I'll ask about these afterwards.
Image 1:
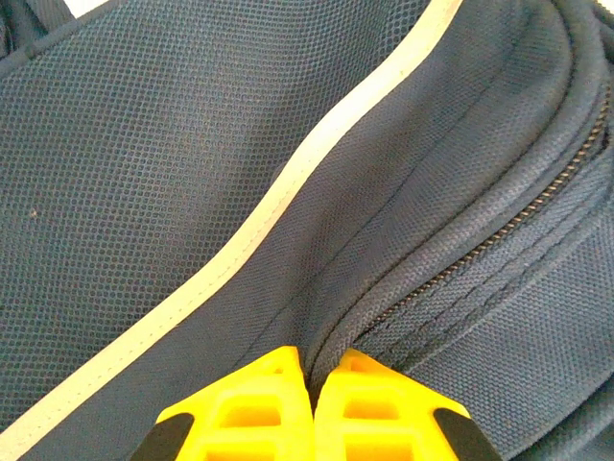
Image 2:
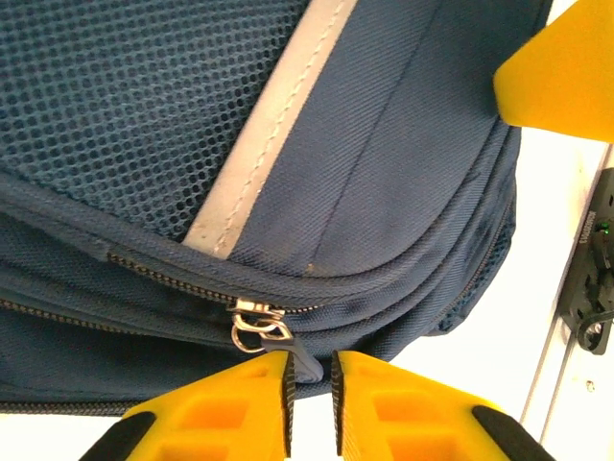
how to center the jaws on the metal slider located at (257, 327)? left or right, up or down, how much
Left 1.4 centimeters, up 0.9 centimeters.
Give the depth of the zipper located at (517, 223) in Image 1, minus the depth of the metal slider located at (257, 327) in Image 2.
-2.0 centimeters.
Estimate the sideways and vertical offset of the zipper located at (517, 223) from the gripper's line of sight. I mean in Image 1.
Right 3.9 centimeters, up 4.1 centimeters.
